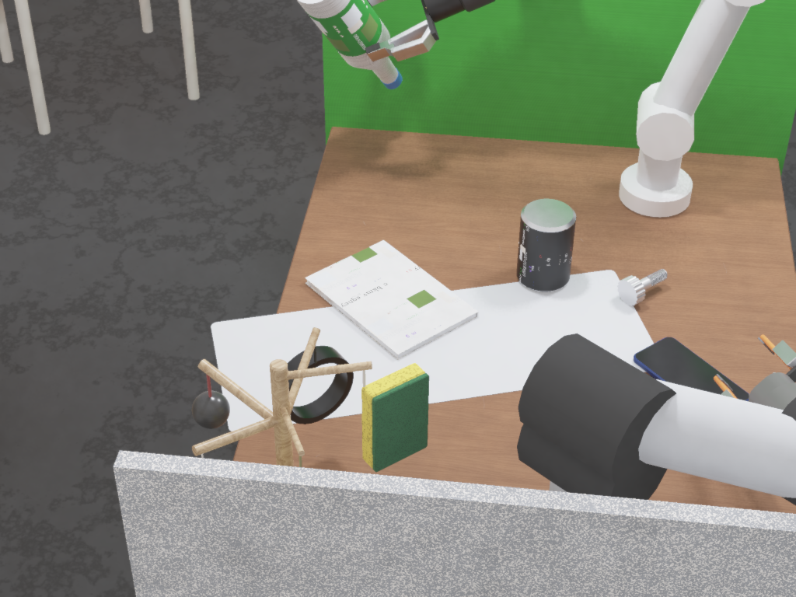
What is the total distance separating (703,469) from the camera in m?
1.380

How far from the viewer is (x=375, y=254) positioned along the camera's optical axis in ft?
6.457

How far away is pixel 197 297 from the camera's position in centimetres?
291.3

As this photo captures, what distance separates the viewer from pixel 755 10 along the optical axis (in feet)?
6.659

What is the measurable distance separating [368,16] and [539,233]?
39.0cm

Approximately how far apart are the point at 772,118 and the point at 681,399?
0.897 m

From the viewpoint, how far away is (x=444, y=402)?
1.753 meters

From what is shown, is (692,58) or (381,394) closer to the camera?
(381,394)

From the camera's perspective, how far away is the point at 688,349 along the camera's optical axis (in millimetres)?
1819

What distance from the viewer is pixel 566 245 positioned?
187.5 centimetres

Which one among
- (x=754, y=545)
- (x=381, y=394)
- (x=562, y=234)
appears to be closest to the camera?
(x=754, y=545)

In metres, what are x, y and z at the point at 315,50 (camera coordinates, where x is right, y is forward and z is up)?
(-0.217, 3.714, 0.658)

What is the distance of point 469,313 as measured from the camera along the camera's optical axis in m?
1.869

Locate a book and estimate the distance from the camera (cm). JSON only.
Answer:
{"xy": [391, 298], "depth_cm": 189.3}

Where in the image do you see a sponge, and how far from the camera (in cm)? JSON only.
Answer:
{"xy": [395, 417], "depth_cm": 148.1}

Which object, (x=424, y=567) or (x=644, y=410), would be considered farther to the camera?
(x=644, y=410)

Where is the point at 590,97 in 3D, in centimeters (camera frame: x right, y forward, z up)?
(29.6, 215.4, 30.9)

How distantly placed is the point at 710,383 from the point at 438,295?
1.249 feet

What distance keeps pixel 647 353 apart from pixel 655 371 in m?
0.035
